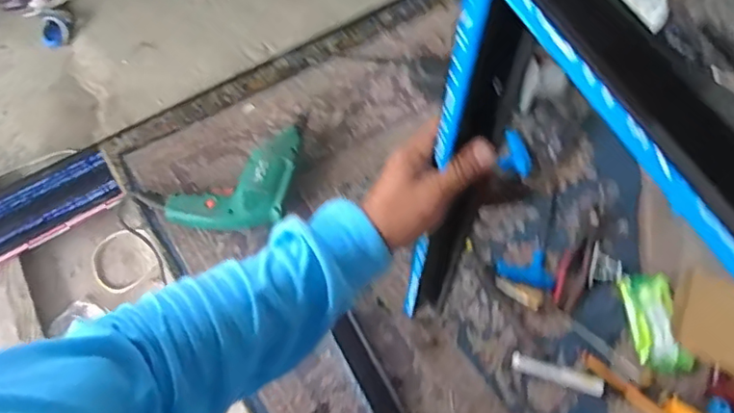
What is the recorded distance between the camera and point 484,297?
2.733 ft

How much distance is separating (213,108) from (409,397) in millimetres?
583

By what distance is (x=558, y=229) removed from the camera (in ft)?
2.923

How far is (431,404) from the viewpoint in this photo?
743 millimetres

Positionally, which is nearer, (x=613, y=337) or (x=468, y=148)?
(x=468, y=148)

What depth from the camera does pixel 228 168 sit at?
0.919m

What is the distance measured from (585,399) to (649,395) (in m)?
0.081

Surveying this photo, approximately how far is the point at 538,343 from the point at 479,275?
4.86 inches

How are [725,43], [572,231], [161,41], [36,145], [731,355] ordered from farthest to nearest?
[161,41] → [36,145] → [725,43] → [572,231] → [731,355]

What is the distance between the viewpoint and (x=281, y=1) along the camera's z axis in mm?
2087

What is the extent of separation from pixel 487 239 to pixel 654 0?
0.639 metres

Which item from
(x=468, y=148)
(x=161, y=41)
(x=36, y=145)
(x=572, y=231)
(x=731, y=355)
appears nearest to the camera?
(x=468, y=148)

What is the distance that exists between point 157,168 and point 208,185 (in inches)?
3.72

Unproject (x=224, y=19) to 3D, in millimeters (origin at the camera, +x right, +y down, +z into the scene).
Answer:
(-516, -673, 2083)

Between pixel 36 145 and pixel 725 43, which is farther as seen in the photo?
pixel 36 145

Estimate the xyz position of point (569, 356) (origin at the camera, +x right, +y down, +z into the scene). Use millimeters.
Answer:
(273, 204, 787)

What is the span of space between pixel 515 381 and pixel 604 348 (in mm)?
130

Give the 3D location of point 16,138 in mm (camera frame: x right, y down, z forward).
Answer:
(-1115, -217, 1782)

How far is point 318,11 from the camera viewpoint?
2100 millimetres

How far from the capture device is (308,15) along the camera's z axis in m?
2.117

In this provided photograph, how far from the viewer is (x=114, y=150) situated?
938 millimetres

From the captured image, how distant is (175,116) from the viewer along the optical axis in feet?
3.294

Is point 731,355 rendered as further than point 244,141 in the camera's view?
No
